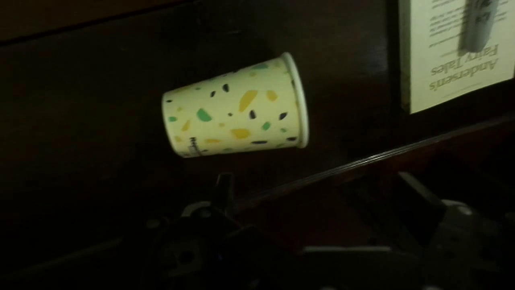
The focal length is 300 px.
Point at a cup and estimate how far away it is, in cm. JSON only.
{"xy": [235, 110], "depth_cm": 22.3}
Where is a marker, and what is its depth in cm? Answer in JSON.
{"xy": [480, 28], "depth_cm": 28.7}
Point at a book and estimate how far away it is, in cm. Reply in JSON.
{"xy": [444, 60], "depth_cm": 31.3}
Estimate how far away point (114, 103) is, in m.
0.27
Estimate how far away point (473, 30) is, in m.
0.29
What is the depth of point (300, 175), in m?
0.37
